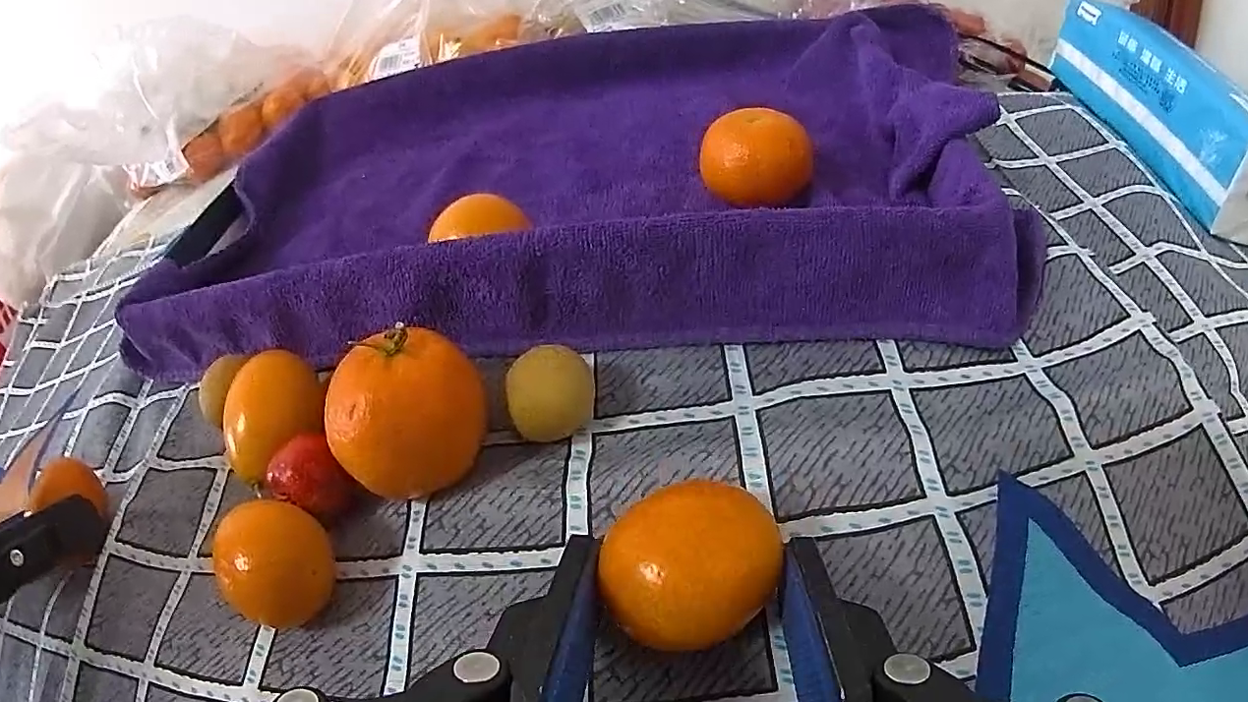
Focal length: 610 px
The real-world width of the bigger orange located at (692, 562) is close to 34 millimeters.
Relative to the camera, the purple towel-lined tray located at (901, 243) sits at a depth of 145 millimeters.
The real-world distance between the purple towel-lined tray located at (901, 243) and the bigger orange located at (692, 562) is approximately 98 millimeters.
